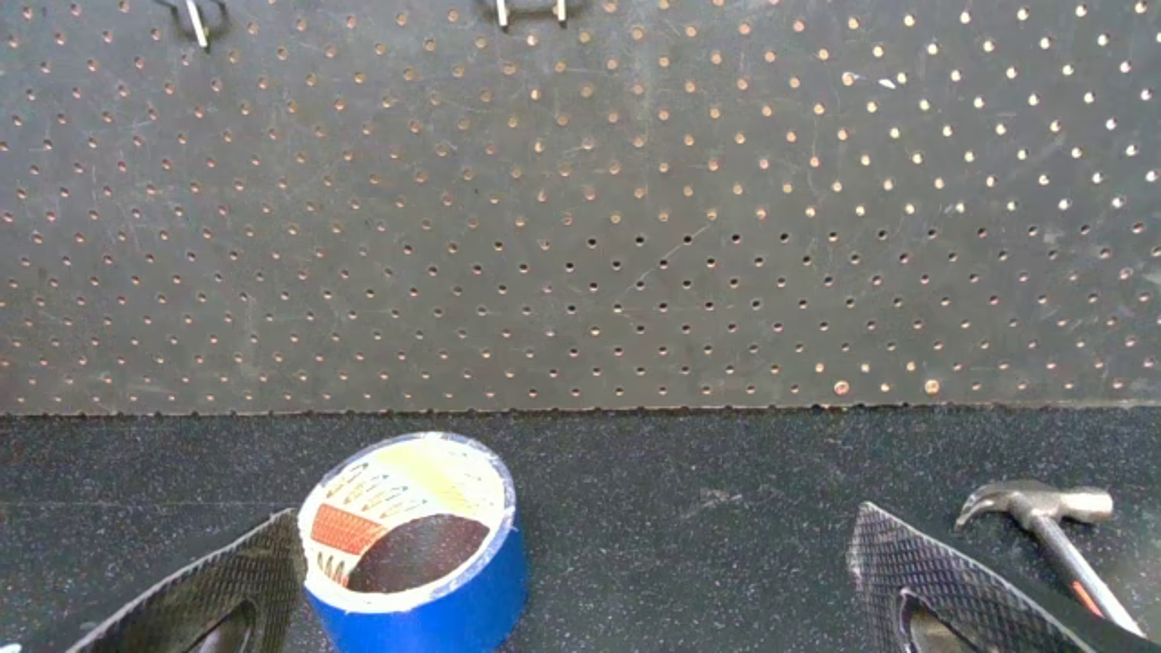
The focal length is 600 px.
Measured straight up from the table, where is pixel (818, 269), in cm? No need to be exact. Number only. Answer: 9
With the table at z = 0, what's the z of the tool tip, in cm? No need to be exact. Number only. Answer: 15
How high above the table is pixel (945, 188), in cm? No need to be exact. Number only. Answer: 13
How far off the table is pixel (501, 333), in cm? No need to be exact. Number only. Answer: 5
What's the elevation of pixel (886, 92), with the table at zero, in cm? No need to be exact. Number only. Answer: 17
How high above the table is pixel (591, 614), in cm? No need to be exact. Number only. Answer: 0
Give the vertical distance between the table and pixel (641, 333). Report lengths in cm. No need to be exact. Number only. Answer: 5
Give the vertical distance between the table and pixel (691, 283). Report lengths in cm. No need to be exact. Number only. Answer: 8
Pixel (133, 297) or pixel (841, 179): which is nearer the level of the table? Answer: pixel (133, 297)
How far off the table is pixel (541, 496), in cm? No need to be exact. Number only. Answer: 0
